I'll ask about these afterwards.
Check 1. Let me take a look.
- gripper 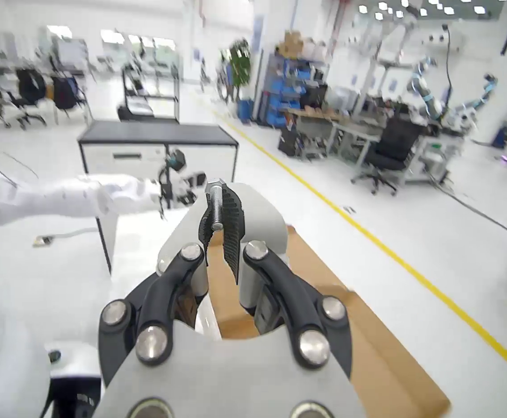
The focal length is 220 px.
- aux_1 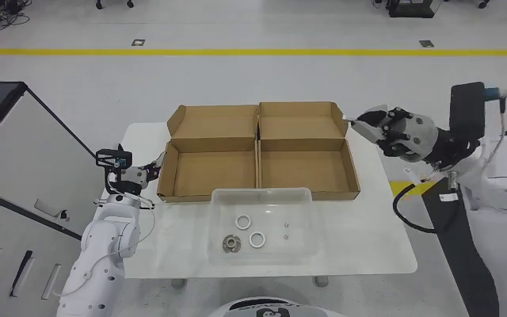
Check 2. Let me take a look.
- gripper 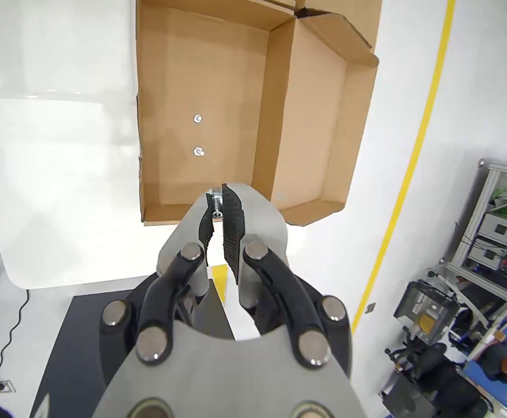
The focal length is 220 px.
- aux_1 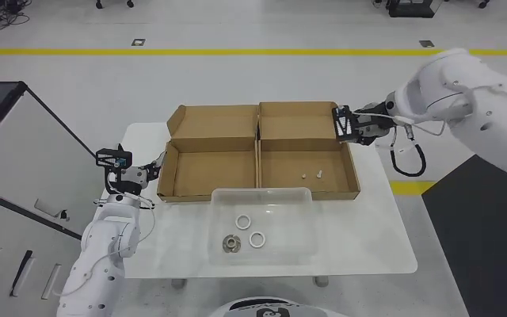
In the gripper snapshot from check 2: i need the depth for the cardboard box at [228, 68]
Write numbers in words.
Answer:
Thirty-four centimetres.
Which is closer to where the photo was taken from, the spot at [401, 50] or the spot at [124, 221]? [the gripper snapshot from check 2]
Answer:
The spot at [124, 221].
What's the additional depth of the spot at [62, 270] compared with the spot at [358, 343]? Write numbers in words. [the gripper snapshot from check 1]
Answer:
Seventy-three centimetres.
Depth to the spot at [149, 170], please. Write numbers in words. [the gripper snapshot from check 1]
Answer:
One hundred three centimetres.
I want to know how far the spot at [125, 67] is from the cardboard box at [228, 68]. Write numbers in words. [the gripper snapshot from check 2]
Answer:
Sixteen centimetres.
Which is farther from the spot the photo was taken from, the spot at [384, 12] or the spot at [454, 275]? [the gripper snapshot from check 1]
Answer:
The spot at [384, 12].
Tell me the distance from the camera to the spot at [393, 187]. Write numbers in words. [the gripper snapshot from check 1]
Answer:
Three hundred thirty-four centimetres.
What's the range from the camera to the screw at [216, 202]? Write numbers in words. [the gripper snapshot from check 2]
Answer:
Thirteen centimetres.
